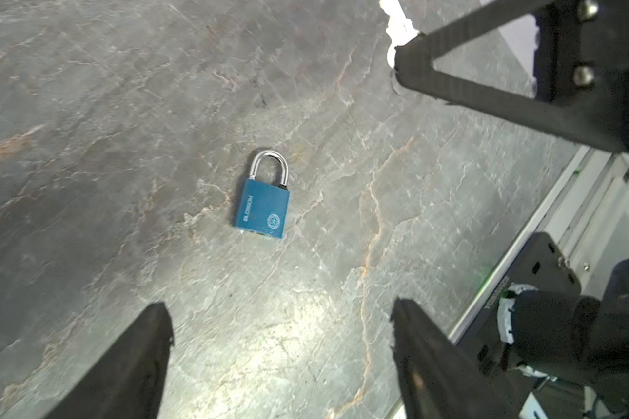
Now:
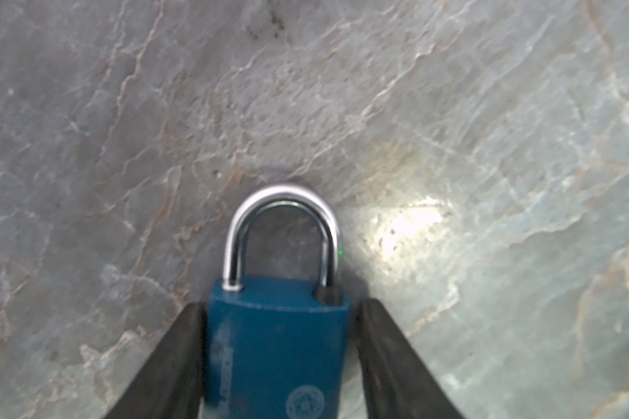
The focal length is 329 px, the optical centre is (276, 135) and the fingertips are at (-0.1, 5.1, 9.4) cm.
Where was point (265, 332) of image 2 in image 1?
[263, 191]
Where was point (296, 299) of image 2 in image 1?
[272, 185]
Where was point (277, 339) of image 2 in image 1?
[266, 195]
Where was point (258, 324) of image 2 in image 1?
[260, 188]
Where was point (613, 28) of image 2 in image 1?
[356, 118]
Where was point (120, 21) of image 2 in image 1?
[213, 94]
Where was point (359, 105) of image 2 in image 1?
[289, 130]
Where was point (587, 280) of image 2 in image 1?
[360, 193]
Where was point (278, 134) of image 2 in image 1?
[264, 136]
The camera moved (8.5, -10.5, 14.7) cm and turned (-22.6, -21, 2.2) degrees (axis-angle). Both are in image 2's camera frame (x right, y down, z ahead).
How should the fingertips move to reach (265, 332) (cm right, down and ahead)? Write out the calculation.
In image 1: (263, 191)
Lens distortion: small
With the camera's turn undone = (263, 191) rotated by (22.6, 21, -2.2) degrees = (390, 55)
Parallax in y = 55 - 332 = -277 px
Pixels from centre = 55 - 135 = -80 px
Depth = (focal length * move down - pixels from centre * move ahead) / parallax = (329 * (-10.5) - (-80) * 14.7) / (-277) = (-3454.5 - (-1176)) / (-277) = -2278.5 / (-277) = 8.2 cm
Right of the camera ≈ -0.3 cm
Down from the camera ≈ 4.6 cm
From the fingertips = (right, down, depth) - fingertips = (-0.3, 4.6, 8.2) - (-0.1, 5.1, 9.4) = (-0.2, -0.5, -1.2) cm
Would the fingertips close on that exact spot? maybe
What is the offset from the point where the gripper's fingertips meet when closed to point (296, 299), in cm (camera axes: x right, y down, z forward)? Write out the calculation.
In image 1: (272, 185)
Lens distortion: small
With the camera's turn undone = (272, 185) rotated by (22.6, 21, -2.2) degrees = (400, 48)
Parallax in y = 48 - 299 = -251 px
Pixels from centre = 48 - 135 = -87 px
Depth = (focal length * move down - pixels from centre * move ahead) / parallax = (329 * (-10.5) - (-87) * 14.7) / (-251) = (-3454.5 - (-1278.9)) / (-251) = -2175.6 / (-251) = 8.7 cm
Right of the camera ≈ 0.5 cm
Down from the camera ≈ 4.0 cm
From the fingertips = (right, down, depth) - fingertips = (0.5, 4.0, 8.7) - (-0.1, 5.1, 9.4) = (0.6, -1.1, -0.7) cm
Would the fingertips close on that exact spot? maybe
